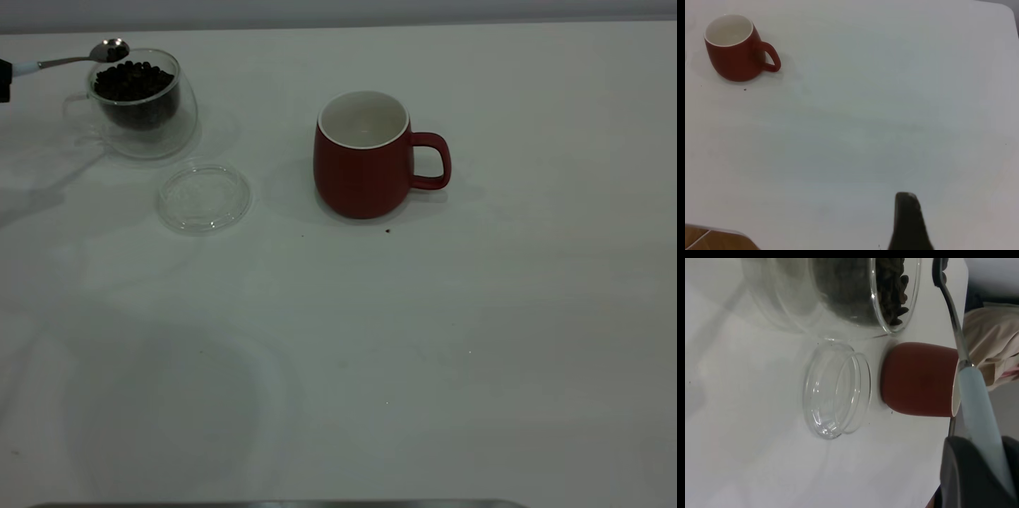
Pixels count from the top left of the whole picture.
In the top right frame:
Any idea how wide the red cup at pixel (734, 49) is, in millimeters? 90 millimeters
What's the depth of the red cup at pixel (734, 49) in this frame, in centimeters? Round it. 51 centimeters
